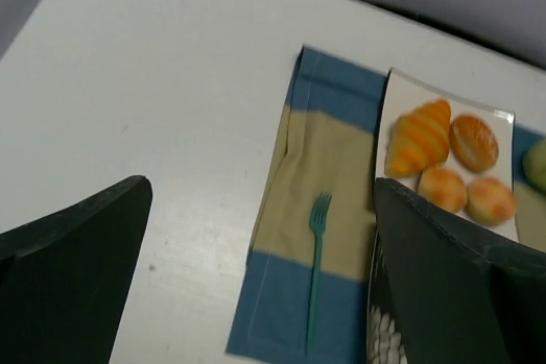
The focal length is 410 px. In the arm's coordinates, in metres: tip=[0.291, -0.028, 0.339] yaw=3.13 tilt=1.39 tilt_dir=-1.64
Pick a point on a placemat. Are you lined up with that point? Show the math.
Placemat: at (328, 130)
Where the gripper would land if lowered vertically: (181, 299)
Error right in the image ≈ 0.168 m
Error up in the image ≈ 0.216 m
Image right, in the arm's axes = (cos(yaw), sin(yaw)) = (cos(3.13), sin(3.13)) = (-1.000, 0.012)
Image up, in the arm's axes = (-sin(yaw), cos(yaw)) = (-0.012, -1.000)
Move = error right · image right + error up · image up = 0.168 · (-1.000, 0.012) + 0.216 · (-0.012, -1.000) = (-0.171, -0.214) m
New position = tip + move = (0.291, -0.028) + (-0.171, -0.214) = (0.120, -0.242) m
Length of the move = √((-0.171)² + (-0.214)²) = 0.274 m
Lined up (within 0.02 m)? 0.274 ≥ 0.02, so no
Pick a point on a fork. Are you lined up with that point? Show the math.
Fork: at (318, 212)
Where the gripper would land if lowered vertically: (181, 299)
Error right in the image ≈ 0.152 m
Error up in the image ≈ 0.104 m
Image right, in the arm's axes = (cos(yaw), sin(yaw)) = (cos(3.13), sin(3.13)) = (-1.000, 0.012)
Image up, in the arm's axes = (-sin(yaw), cos(yaw)) = (-0.012, -1.000)
Move = error right · image right + error up · image up = 0.152 · (-1.000, 0.012) + 0.104 · (-0.012, -1.000) = (-0.153, -0.102) m
New position = tip + move = (0.291, -0.028) + (-0.153, -0.102) = (0.138, -0.130) m
Length of the move = √((-0.153)² + (-0.102)²) = 0.184 m
Lined up (within 0.02 m)? 0.184 ≥ 0.02, so no
